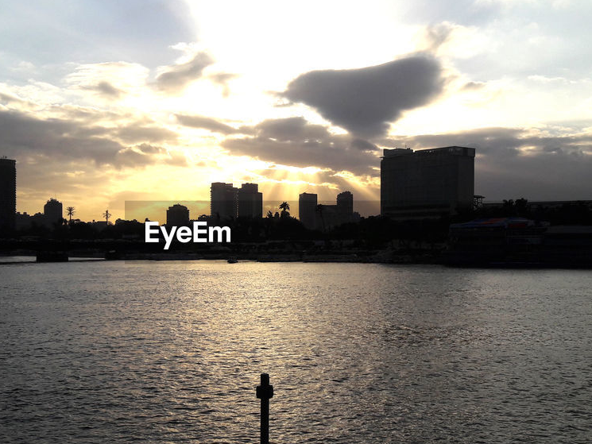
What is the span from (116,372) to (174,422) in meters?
15.1

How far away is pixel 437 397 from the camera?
39.8 metres

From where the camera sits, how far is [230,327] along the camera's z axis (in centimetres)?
7531

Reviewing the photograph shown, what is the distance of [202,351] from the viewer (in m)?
57.7

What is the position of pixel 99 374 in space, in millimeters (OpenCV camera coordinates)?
(-15095, 11769, 46134)

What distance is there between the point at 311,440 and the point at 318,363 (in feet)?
68.7

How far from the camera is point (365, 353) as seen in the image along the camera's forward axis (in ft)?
186

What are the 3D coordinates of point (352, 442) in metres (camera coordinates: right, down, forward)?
(2.81, 11.08, 30.48)

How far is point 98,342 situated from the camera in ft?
202

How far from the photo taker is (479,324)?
3050 inches

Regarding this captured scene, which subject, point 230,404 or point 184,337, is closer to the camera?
point 230,404

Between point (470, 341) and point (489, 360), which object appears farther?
point (470, 341)

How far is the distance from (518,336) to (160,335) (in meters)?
39.4

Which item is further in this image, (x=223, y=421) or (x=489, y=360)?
(x=489, y=360)

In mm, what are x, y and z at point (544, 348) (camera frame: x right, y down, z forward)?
(23887, 12230, 59164)

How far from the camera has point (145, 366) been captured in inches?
1956

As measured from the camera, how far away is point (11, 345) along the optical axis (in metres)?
60.5

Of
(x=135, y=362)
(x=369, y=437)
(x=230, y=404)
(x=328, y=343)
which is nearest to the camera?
(x=369, y=437)

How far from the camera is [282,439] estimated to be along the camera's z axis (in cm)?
3093

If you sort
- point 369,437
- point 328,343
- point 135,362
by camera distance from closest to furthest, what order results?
point 369,437, point 135,362, point 328,343

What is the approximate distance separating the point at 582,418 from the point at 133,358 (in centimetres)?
3575

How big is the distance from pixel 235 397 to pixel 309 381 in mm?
7014

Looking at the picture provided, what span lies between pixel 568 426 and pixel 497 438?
500 cm
